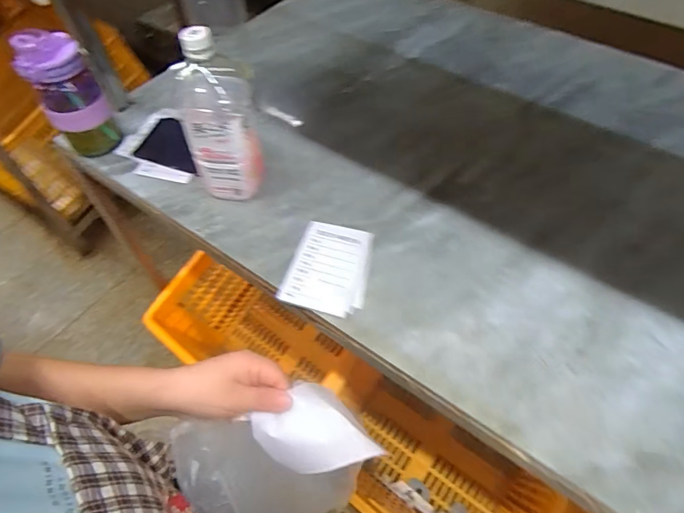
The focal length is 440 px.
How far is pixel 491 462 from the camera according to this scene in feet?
3.739

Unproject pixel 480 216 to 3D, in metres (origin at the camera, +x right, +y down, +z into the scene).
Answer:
(0.196, -0.057, 0.622)

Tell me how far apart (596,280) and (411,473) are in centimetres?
84.2

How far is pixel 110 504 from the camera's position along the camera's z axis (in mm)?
253

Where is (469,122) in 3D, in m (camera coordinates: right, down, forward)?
(0.211, -0.222, 0.726)

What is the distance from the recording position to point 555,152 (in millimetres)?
659

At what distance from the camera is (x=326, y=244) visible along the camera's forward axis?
1.922ft

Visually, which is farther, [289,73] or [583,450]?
[289,73]

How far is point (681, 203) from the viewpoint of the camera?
1.902ft

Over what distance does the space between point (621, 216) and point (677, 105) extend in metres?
0.330

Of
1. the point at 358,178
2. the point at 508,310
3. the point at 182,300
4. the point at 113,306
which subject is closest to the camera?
the point at 508,310

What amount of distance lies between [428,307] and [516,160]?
287 millimetres

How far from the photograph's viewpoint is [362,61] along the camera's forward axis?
848 millimetres

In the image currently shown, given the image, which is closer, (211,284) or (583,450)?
(583,450)

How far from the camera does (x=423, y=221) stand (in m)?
0.621

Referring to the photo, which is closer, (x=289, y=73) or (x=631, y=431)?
(x=631, y=431)

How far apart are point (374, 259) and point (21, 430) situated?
1.337 feet

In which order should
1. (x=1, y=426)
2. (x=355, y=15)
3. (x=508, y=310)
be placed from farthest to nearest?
(x=355, y=15) → (x=508, y=310) → (x=1, y=426)

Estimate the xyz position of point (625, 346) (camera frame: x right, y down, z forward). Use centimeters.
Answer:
(32.7, 10.4, 50.5)

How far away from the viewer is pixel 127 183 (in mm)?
662

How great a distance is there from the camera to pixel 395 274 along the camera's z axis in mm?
564

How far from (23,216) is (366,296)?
2099 mm

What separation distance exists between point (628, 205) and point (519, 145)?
6.84 inches
